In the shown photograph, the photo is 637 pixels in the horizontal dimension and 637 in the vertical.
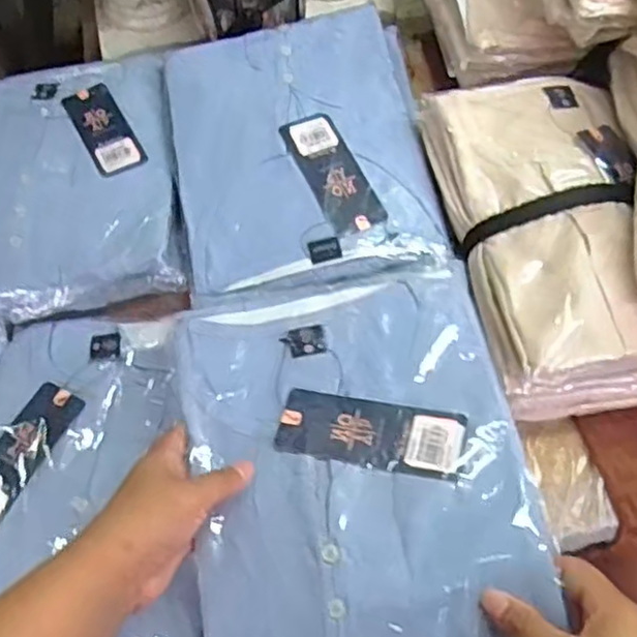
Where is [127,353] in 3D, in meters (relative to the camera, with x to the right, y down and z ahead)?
(-0.153, 0.028, 0.562)

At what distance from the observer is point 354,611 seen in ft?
1.33

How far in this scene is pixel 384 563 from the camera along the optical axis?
1.360 feet

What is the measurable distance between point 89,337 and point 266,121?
9.30 inches

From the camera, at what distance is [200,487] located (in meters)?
0.40

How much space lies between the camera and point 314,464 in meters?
0.45

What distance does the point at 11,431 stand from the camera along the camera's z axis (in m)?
0.53

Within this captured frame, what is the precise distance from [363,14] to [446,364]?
1.202ft

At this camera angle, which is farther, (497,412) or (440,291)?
(440,291)

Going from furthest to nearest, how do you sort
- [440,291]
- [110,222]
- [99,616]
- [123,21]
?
[123,21] > [110,222] > [440,291] > [99,616]

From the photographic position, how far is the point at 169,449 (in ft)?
1.43

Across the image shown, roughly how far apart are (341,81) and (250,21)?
112 millimetres

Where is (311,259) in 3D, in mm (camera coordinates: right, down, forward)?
(-5, -47, 563)

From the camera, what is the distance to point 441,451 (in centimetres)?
44.5

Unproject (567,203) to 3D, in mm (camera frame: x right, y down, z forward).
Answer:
(184, -86, 530)

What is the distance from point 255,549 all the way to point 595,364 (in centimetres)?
25.7

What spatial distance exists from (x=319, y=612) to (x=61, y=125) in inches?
19.13

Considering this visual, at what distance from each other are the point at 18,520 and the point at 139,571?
7.19 inches

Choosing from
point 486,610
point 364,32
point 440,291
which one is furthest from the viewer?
point 364,32

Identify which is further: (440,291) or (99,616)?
(440,291)

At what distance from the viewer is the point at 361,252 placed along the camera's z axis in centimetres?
56.1

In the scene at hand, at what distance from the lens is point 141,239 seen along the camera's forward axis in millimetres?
576

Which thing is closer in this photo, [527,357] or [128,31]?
[527,357]
